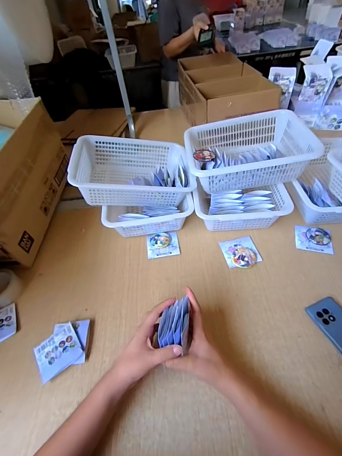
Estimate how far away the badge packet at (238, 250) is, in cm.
64.0
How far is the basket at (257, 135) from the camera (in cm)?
70.8
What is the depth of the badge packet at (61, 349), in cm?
49.9
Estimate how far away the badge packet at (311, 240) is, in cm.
64.9
